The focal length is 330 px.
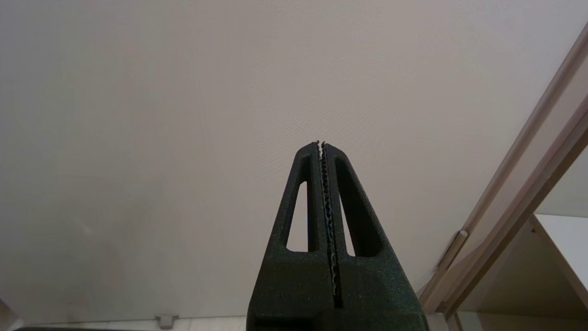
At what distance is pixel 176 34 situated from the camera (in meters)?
0.383

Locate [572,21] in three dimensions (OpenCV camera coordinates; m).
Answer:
(0.324, -0.168, 0.388)

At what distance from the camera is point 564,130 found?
47.1 centimetres

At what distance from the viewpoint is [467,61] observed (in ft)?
1.370

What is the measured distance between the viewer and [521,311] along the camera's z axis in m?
0.824

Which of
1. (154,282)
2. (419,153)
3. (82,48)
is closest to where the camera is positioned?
(82,48)

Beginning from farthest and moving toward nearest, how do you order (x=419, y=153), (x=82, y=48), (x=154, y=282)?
(x=154, y=282), (x=419, y=153), (x=82, y=48)

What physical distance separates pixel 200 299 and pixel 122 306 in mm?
202

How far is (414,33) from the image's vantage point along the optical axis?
0.393 metres

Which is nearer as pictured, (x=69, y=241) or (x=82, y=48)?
(x=82, y=48)

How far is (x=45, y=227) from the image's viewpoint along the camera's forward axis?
590 millimetres

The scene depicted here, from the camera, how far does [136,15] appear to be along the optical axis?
0.367 m

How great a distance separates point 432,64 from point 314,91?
5.98 inches

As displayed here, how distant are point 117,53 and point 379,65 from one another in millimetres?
322

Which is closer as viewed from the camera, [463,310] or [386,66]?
[386,66]

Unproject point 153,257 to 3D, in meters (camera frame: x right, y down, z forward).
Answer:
(-0.289, 0.189, 0.662)

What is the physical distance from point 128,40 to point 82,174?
24.9 cm

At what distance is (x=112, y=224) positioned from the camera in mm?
591

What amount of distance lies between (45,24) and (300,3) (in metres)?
0.292

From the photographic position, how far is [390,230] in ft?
2.074

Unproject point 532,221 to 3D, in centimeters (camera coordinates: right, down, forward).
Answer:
(42.1, 9.8, 58.0)

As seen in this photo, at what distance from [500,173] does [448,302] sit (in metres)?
0.425
